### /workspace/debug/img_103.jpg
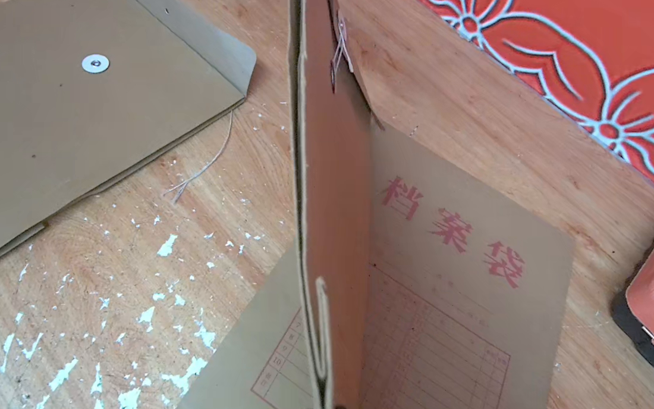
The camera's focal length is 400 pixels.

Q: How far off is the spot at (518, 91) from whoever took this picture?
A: ~52.7 cm
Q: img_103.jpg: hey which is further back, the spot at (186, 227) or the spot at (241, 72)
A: the spot at (241, 72)
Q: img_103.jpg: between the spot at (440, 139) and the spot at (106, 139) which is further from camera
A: the spot at (440, 139)
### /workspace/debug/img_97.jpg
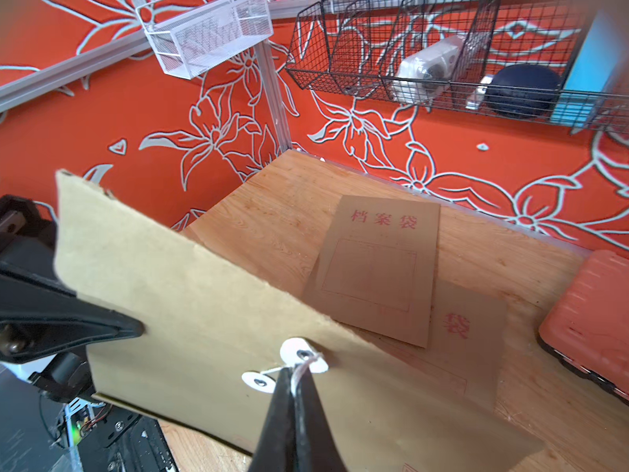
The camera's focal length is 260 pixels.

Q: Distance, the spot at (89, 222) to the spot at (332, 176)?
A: ~74.2 cm
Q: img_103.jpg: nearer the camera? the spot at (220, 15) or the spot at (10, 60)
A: the spot at (10, 60)
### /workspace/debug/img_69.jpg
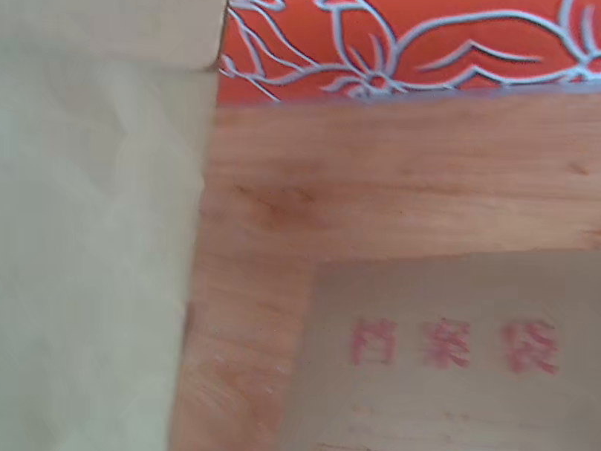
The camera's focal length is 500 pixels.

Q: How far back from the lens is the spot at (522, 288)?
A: ~36.2 cm
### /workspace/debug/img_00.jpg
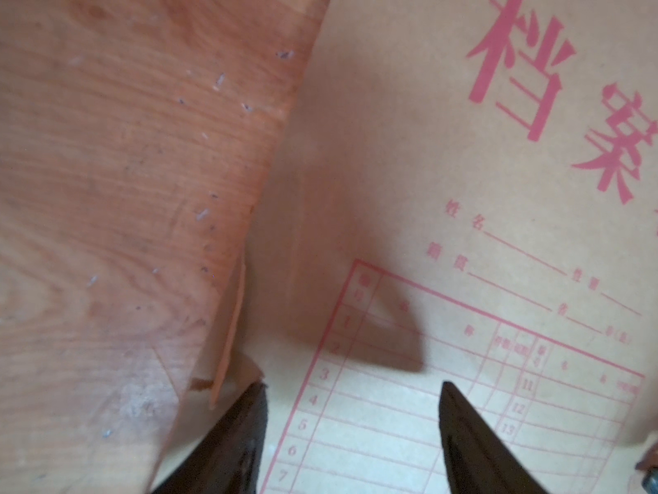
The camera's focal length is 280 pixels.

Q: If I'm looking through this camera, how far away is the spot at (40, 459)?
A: ~8.6 cm
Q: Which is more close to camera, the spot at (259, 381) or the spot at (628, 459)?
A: the spot at (259, 381)
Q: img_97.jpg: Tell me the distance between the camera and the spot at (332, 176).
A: ~80.7 cm
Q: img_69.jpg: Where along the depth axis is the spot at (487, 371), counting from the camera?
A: ~33.5 cm
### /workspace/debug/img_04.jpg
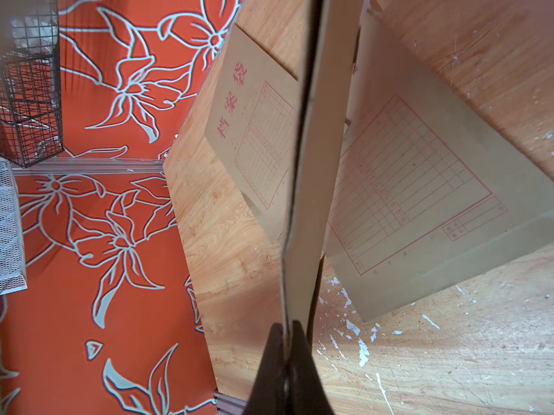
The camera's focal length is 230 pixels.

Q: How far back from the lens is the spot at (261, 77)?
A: ~41.7 cm
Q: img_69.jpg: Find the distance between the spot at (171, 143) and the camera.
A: ~16.9 cm
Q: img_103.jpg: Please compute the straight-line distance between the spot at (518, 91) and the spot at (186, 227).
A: ~44.6 cm
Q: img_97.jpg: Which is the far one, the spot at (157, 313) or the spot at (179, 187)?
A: the spot at (179, 187)
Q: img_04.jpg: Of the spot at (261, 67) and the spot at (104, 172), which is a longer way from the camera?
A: the spot at (104, 172)
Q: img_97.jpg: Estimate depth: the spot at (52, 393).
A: ~37.7 cm
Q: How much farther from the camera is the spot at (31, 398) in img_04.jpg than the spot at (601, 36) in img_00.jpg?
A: 44.3 cm
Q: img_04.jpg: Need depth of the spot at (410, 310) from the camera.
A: ~27.4 cm
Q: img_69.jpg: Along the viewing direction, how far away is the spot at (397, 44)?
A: ~55.5 cm
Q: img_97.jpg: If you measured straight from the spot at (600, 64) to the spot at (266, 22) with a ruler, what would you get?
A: ~60.8 cm
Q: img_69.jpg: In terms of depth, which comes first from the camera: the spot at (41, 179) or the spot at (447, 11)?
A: the spot at (41, 179)
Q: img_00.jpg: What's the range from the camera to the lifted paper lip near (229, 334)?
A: ~9.1 cm
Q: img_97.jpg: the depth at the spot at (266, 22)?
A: ~61.5 cm
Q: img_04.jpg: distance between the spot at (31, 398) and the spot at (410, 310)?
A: ~78.5 cm
